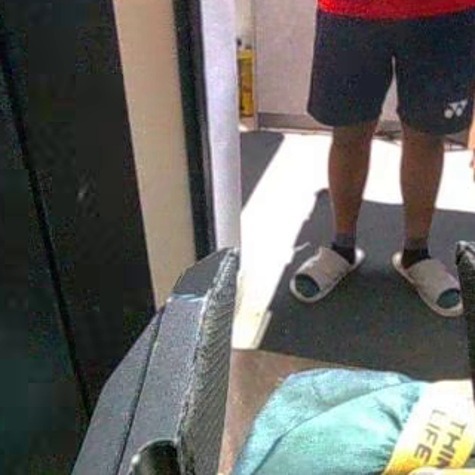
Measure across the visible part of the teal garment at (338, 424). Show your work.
Physical span ~ 11.6 cm
Endpoints: (234, 469), (428, 387)
Apparent span = sqrt((428 - 234)**2 + (469 - 387)**2) = 211 px
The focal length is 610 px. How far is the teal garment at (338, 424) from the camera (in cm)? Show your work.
Depth = focal length * physical span / apparent span = 610 * 11.6 / 211 = 33.5 cm
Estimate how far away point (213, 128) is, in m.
1.175
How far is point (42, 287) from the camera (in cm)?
29.7
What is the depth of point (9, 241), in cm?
27.0
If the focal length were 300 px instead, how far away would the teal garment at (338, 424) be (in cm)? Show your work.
Depth = focal length * physical span / apparent span = 300 * 11.6 / 211 = 16.5 cm
